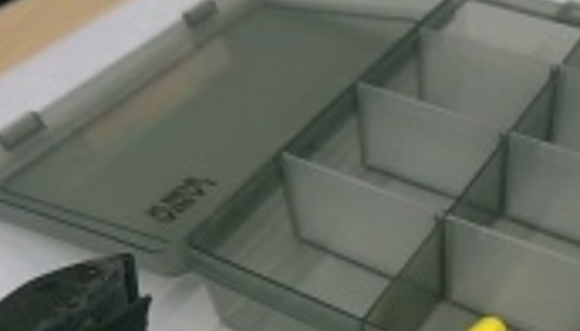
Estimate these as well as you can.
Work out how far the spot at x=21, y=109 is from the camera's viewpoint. 38.3 centimeters.
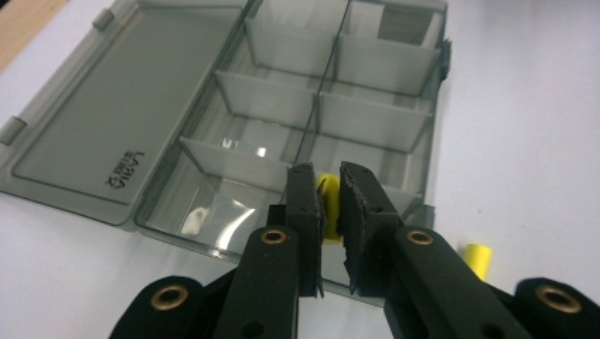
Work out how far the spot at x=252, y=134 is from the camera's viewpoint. 21.2 centimeters.
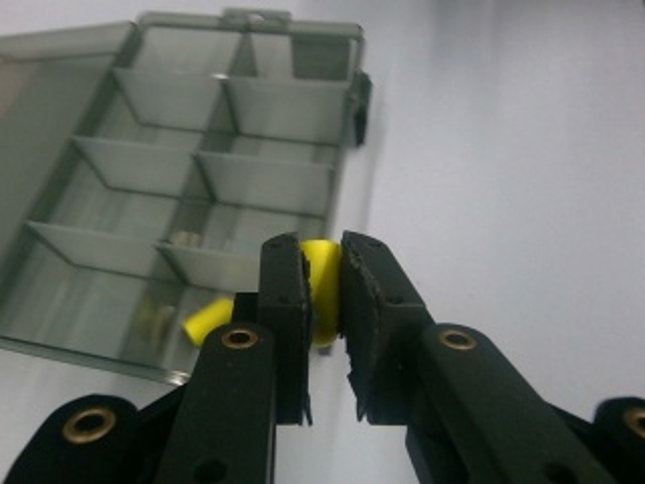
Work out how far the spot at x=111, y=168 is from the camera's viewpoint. 21.7 centimeters.
